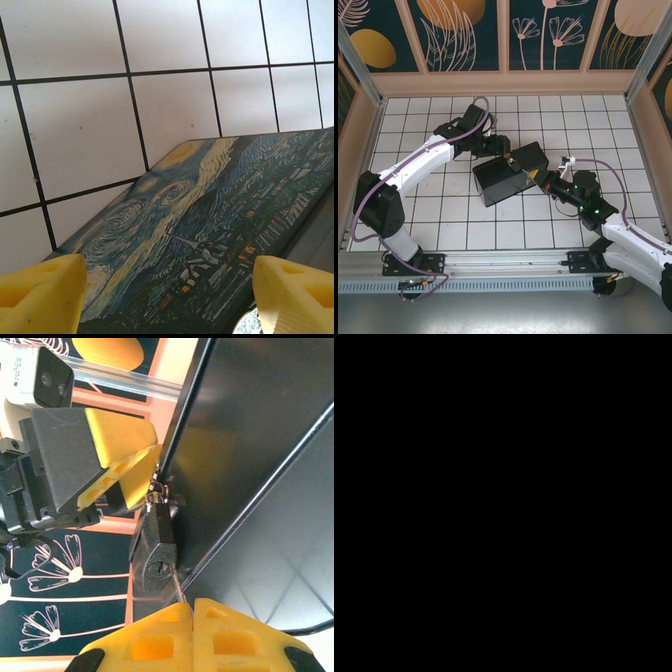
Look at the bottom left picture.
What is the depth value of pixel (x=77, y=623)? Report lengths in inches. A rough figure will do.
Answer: 28
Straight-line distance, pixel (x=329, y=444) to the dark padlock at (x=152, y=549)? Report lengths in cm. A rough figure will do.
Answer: 10
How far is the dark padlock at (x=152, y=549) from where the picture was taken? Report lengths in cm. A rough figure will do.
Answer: 15
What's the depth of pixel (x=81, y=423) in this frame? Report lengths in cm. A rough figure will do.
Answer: 16
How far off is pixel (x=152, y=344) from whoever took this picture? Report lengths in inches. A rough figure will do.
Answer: 29
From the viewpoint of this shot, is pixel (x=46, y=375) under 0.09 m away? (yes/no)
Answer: no
